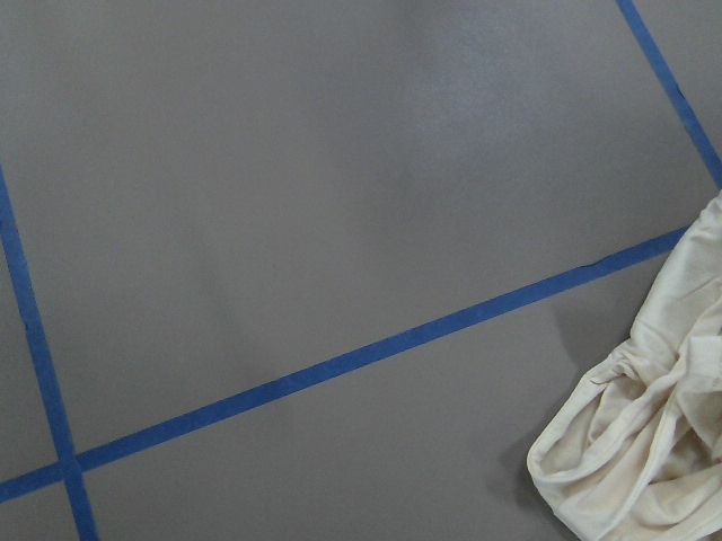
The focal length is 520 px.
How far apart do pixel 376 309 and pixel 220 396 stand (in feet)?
0.317

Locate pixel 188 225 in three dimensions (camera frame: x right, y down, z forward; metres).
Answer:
(-0.099, -0.027, 0.301)

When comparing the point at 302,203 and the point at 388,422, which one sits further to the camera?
the point at 302,203

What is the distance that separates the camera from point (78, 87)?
316 millimetres

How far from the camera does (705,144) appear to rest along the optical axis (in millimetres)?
314

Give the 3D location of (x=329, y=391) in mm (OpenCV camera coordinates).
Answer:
(-17, 64, 284)

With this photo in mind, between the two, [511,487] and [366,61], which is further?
[366,61]

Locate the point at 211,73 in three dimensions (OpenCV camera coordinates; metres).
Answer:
(-0.091, -0.121, 0.319)

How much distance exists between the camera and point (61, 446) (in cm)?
27.8

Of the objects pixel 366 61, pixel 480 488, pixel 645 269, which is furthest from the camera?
pixel 366 61

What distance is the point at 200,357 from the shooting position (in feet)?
0.942

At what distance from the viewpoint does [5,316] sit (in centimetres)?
29.0

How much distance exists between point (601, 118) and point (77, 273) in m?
0.319

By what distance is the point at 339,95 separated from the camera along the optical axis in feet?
1.039

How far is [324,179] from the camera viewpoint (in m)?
0.307

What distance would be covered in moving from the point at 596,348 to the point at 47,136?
33.9 centimetres

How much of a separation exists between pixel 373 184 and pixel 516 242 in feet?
0.291

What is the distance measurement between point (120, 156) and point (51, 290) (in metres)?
0.086

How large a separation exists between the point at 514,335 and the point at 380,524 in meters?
0.123

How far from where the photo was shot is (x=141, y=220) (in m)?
0.301

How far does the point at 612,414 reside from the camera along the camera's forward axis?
0.908ft

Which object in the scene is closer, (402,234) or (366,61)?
(402,234)

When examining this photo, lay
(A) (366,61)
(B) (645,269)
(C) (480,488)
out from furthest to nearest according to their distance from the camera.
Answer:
(A) (366,61)
(B) (645,269)
(C) (480,488)
